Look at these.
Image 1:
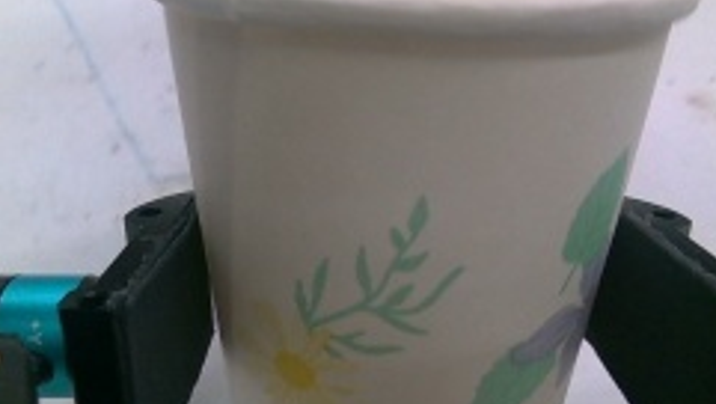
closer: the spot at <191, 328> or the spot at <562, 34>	The spot at <562, 34>
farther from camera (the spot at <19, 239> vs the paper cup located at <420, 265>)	The spot at <19, 239>
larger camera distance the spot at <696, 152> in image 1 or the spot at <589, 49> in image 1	The spot at <696, 152> in image 1
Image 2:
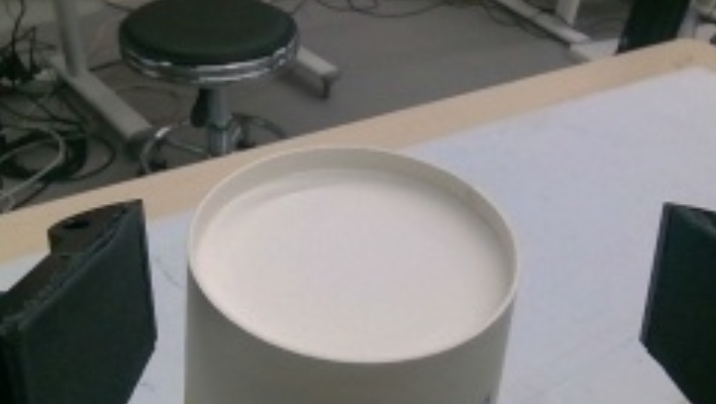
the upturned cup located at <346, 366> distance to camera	3.3 inches
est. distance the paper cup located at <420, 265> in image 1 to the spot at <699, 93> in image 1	8.1 inches
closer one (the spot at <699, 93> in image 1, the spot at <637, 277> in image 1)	The spot at <637, 277> in image 1
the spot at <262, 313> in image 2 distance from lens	3.6 inches
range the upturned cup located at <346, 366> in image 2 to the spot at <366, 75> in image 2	76.7 inches
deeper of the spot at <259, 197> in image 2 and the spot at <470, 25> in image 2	The spot at <470, 25> in image 2
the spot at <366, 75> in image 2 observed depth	78.4 inches
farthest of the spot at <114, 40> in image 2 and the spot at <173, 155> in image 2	The spot at <114, 40> in image 2
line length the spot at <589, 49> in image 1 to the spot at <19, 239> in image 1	5.7 inches
